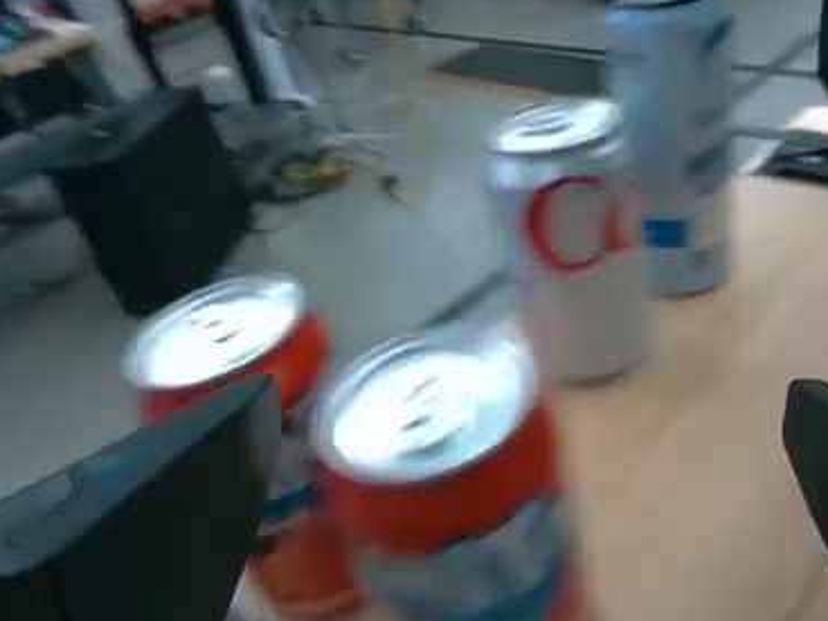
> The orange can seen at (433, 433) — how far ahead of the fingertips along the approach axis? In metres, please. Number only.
0.057
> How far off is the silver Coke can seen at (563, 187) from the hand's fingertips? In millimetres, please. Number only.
194
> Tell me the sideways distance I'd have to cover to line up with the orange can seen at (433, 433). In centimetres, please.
left: 1.9
